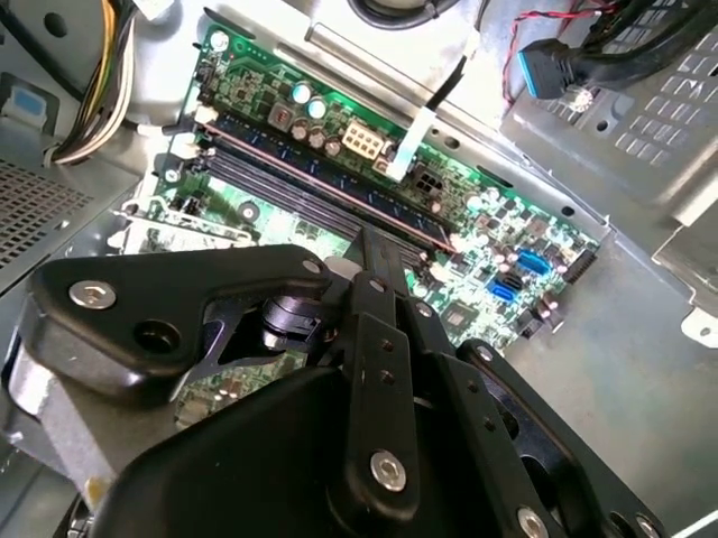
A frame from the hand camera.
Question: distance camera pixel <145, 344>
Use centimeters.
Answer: 6.9

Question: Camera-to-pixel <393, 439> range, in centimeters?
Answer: 6.8

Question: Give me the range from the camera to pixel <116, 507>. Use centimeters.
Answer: 5.0

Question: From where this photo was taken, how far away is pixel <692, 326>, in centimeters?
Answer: 11.6

